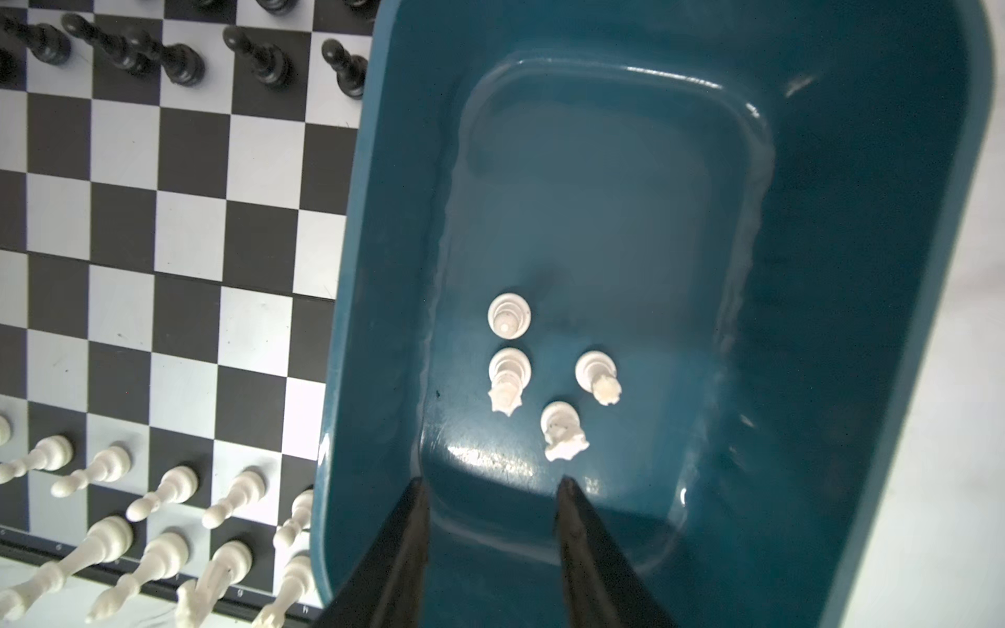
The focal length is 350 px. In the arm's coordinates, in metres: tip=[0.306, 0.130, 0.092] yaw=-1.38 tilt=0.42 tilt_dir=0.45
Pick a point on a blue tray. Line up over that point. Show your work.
Blue tray: at (816, 272)
Where the gripper would land: (501, 409)
Error right in the image ≈ 0.112 m
Error up in the image ≈ 0.057 m
Image right, in the arm's axes = (cos(yaw), sin(yaw)) = (cos(-1.38), sin(-1.38)) = (0.190, -0.982)
Image up, in the arm's axes = (-sin(yaw), cos(yaw)) = (0.982, 0.190)
Move = error right × image right + error up × image up = 0.112 × (0.190, -0.982) + 0.057 × (0.982, 0.190) = (0.077, -0.099) m
New position = tip + move = (0.306, 0.130) + (0.077, -0.099) = (0.383, 0.031) m
Distance to move = √(0.077² + (-0.099)²) = 0.125 m
Already lined up (within 0.02 m)? 0.125 ≥ 0.02, so no
